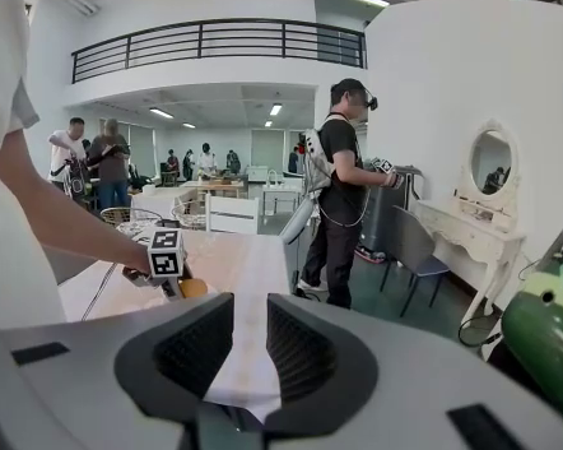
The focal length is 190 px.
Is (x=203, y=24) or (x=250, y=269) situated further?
(x=203, y=24)

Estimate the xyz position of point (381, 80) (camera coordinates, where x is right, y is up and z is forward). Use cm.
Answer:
(170.7, 225.7, 249.8)

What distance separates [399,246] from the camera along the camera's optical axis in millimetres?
1362

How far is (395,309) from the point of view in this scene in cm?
149.9

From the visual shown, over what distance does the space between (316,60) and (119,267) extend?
12.752 ft

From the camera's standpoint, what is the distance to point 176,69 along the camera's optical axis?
7.970ft

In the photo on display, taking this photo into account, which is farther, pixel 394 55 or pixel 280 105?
pixel 280 105

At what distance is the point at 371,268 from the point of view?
6.810 feet

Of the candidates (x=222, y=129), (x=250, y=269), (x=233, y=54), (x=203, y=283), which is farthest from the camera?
(x=222, y=129)

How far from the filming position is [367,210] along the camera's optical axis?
2172 mm

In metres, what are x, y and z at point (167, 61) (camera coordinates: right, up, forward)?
(-1.976, 2.898, 2.346)

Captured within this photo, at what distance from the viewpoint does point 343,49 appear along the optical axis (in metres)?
2.742

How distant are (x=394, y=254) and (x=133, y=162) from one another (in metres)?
6.726

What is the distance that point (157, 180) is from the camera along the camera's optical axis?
5.284 meters

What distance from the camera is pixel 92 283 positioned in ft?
1.437

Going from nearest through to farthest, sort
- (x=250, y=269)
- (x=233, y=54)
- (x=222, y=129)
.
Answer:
(x=250, y=269)
(x=233, y=54)
(x=222, y=129)

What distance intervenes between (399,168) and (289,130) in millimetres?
4425

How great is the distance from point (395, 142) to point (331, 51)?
2113 mm

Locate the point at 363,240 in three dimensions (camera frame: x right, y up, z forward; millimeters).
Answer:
(976, -192, 2260)

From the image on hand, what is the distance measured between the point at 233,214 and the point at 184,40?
12.213 ft

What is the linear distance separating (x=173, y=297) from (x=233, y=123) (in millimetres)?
5924

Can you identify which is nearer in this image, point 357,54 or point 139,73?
point 139,73

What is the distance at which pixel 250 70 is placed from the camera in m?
2.629
